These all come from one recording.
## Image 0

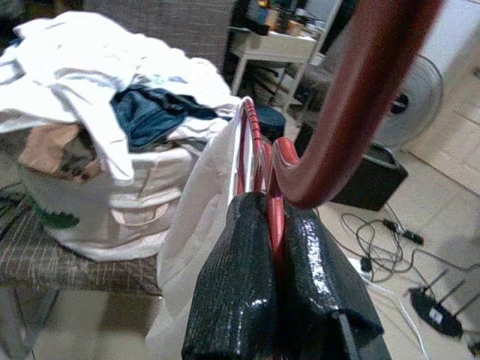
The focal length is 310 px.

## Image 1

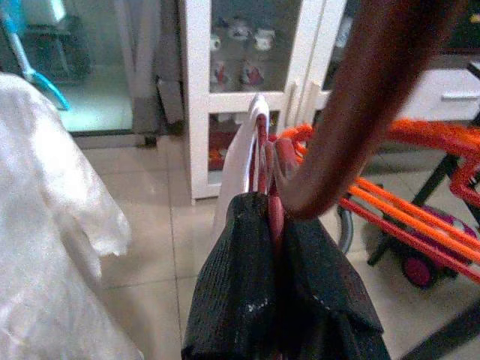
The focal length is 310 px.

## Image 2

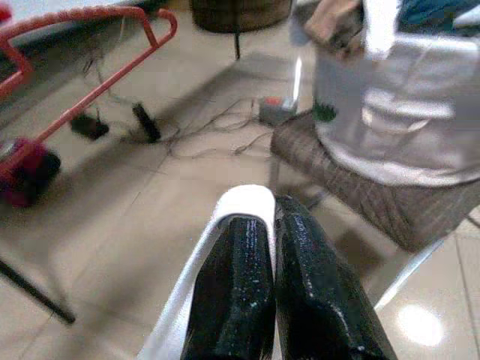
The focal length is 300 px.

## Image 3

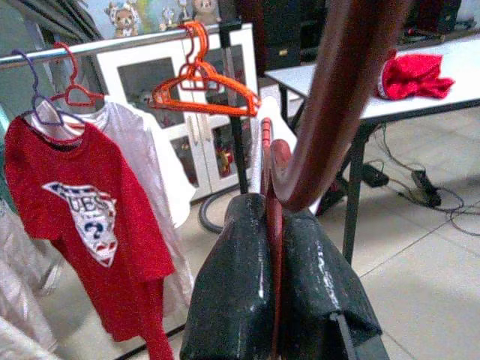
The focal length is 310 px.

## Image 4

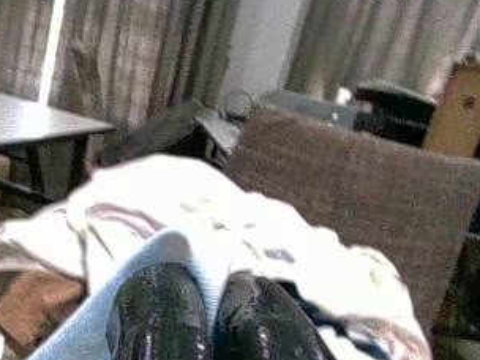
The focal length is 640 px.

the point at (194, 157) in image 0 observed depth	51.8 cm
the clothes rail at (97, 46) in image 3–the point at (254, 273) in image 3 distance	68.5 cm
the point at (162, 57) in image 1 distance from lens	98.0 cm
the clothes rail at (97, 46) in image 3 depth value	60.9 cm
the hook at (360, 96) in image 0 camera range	4.7 cm
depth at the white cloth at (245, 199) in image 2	8.7 cm
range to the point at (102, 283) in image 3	73.4 cm
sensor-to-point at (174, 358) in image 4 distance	6.6 cm
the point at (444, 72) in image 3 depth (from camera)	86.3 cm
